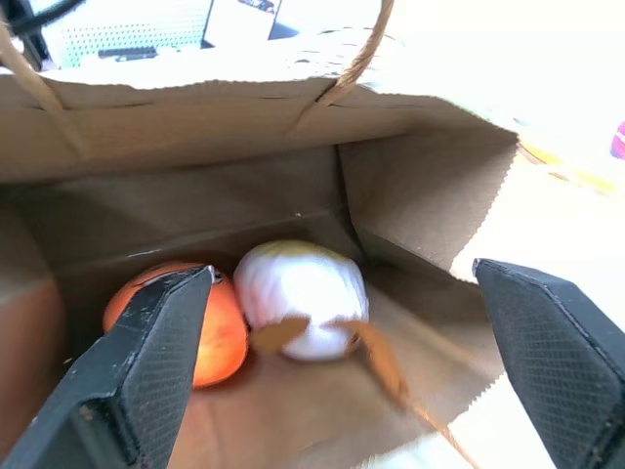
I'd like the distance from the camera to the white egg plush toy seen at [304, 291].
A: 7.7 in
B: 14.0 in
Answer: A
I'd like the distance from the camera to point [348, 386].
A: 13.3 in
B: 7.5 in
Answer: B
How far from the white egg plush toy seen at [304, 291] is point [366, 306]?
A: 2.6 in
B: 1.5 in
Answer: B
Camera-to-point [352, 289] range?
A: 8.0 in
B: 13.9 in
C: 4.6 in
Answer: A
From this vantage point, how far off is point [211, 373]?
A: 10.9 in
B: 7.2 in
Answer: B
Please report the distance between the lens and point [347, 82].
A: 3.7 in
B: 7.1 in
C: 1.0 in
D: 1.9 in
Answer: A
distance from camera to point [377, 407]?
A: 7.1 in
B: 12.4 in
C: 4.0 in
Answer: A
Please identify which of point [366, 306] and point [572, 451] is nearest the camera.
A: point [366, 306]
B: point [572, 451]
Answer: B
